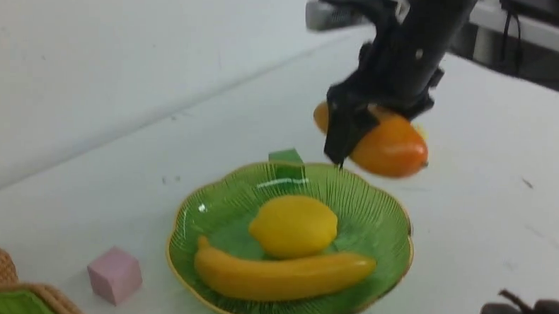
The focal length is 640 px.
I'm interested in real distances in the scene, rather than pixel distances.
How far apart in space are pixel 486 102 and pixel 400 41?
48.2cm

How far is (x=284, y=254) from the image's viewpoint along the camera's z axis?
61.7cm

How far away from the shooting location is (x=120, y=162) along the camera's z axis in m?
0.831

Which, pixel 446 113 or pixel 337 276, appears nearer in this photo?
pixel 337 276

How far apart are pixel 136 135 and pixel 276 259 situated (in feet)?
1.125

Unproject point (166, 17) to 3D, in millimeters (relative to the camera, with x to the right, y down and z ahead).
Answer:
(-148, -184, 850)

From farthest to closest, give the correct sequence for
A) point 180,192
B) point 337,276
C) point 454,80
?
point 454,80
point 180,192
point 337,276

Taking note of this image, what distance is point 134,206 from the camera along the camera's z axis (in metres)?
0.750

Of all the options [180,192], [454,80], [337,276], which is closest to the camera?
[337,276]

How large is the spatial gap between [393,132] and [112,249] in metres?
0.297

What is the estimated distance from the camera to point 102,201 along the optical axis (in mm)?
759

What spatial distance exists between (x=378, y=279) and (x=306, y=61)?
550 mm

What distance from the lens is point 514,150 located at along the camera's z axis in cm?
84.8

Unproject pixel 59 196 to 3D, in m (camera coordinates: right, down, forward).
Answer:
(-0.267, 0.048, 0.771)

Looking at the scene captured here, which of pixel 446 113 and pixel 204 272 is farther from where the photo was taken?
pixel 446 113

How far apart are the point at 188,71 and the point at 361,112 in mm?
408

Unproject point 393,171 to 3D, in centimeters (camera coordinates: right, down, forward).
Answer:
(10.7, 1.4, 59.8)

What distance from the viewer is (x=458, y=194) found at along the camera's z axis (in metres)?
0.766

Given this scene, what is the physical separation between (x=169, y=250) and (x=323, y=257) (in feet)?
0.503

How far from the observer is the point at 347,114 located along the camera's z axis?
1.880 feet

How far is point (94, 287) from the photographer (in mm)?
617

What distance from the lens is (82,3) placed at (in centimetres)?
75.9

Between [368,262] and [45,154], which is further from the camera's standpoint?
[45,154]
